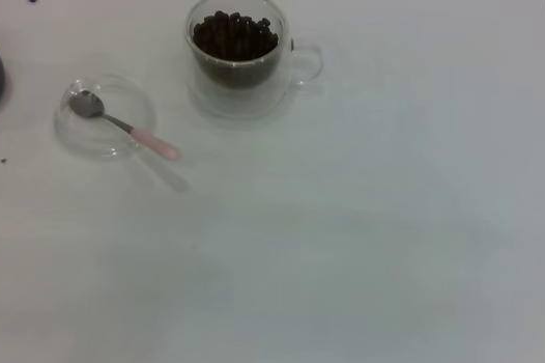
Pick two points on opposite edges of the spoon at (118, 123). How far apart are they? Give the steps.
Actual size: about 11.4 cm
Edges: (73, 96), (177, 159)
Size in the image = sqrt((177 - 73)^2 + (159 - 96)^2) = 122 px
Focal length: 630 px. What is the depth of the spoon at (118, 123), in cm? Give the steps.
Distance from the camera = focal length * actual size / size in the image = 630 * 11.4 / 122 = 58.9 cm
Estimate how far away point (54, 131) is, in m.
0.553
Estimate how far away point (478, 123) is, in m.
0.595
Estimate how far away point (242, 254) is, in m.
0.510
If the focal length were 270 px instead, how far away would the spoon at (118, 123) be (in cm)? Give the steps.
Distance from the camera = focal length * actual size / size in the image = 270 * 11.4 / 122 = 25.2 cm
